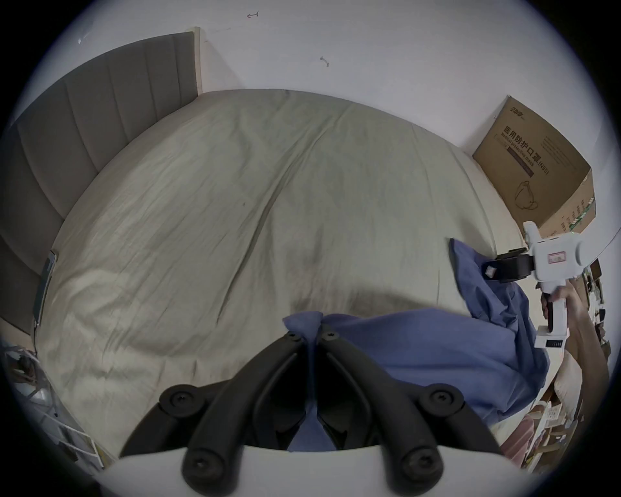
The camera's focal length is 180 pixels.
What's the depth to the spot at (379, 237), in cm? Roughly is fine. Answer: 24 cm
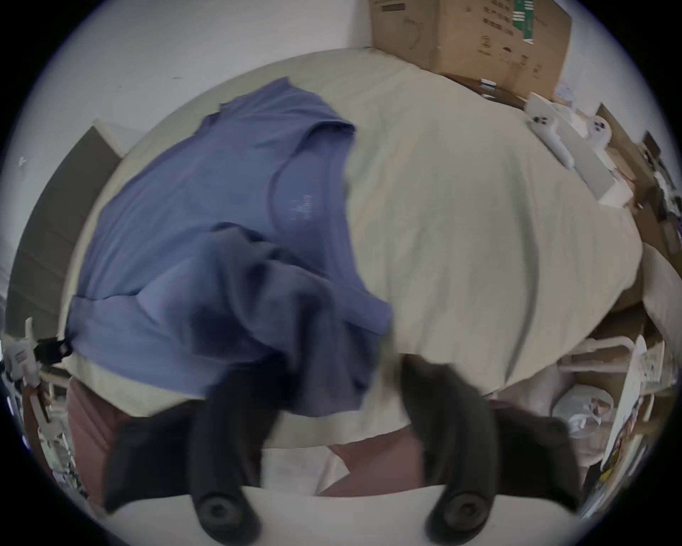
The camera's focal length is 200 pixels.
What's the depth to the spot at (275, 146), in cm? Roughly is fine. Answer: 19 cm
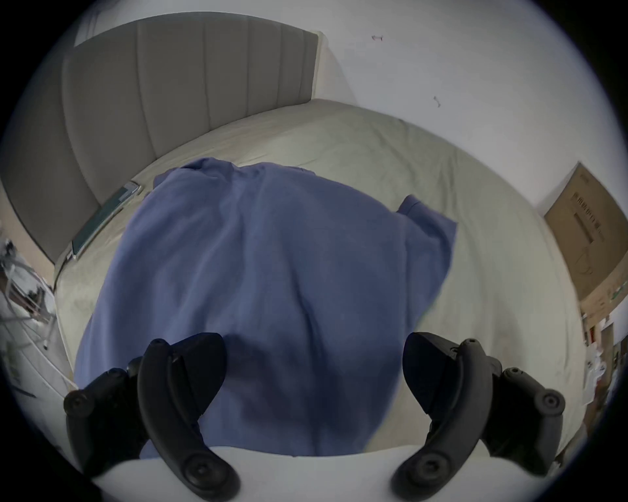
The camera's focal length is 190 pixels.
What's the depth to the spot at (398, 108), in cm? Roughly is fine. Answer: 64 cm
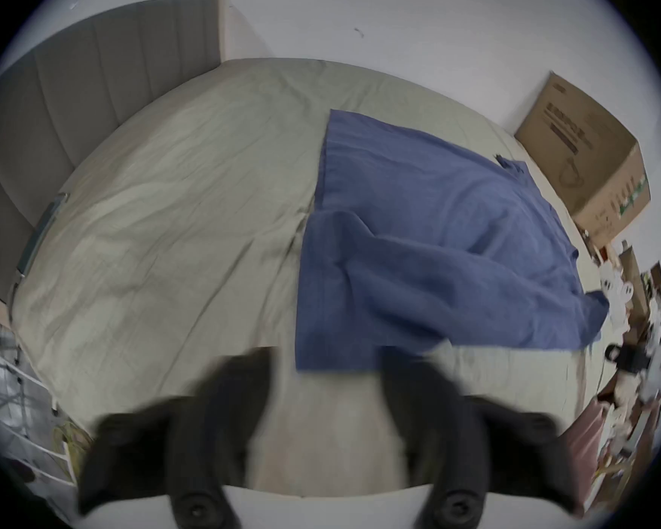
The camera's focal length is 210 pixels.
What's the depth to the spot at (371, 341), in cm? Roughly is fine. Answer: 15 cm
